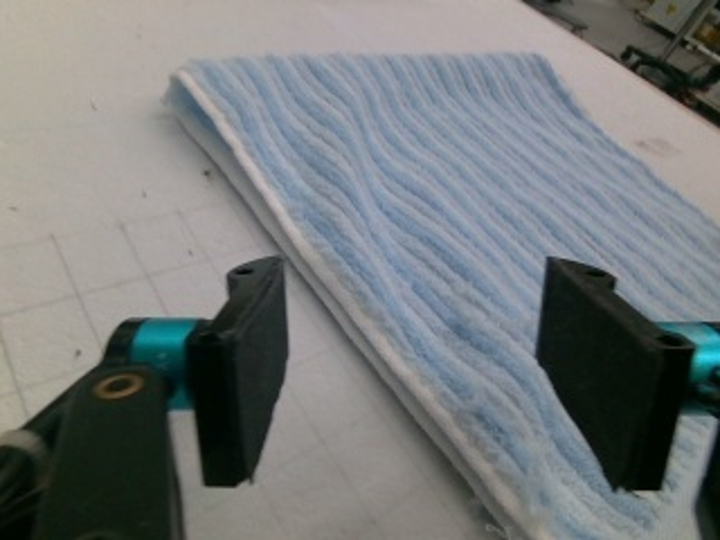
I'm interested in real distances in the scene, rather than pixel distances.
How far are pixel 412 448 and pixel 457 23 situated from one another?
1.345 feet

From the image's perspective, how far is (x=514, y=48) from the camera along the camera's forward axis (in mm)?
441

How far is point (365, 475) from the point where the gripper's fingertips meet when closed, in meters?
0.05

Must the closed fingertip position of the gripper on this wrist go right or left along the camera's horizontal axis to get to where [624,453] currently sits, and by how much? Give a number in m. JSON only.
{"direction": "right", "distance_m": 0.029}

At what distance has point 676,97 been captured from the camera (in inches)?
118.95

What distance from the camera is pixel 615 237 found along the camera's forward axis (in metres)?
0.25

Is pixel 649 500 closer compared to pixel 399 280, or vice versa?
pixel 649 500

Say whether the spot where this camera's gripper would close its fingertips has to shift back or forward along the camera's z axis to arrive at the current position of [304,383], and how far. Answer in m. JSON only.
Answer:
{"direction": "forward", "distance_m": 0.030}

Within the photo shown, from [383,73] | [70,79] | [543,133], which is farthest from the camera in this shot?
[543,133]

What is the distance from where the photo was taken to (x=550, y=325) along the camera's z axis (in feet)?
0.34

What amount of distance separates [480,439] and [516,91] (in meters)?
0.26

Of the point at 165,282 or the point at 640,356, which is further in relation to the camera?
the point at 165,282

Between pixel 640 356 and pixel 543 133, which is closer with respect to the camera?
pixel 640 356

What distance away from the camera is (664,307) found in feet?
0.73

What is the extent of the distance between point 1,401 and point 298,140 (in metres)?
0.14

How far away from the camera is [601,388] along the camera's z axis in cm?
8.1

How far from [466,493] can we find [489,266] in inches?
3.82

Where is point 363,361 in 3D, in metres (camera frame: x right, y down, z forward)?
(0.001, 0.029, 0.155)

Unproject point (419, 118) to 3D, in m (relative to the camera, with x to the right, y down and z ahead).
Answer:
(0.033, -0.085, 0.271)

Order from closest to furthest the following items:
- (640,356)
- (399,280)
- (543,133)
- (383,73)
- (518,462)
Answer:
1. (640,356)
2. (518,462)
3. (399,280)
4. (383,73)
5. (543,133)

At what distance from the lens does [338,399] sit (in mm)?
144

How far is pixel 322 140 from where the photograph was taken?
0.22m

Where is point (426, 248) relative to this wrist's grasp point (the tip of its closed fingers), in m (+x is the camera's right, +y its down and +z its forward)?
(0.016, -0.016, 0.089)

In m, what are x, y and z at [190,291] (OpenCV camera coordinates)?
(-0.053, 0.007, 0.154)

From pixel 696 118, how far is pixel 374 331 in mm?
486

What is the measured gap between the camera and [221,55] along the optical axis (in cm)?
26.4
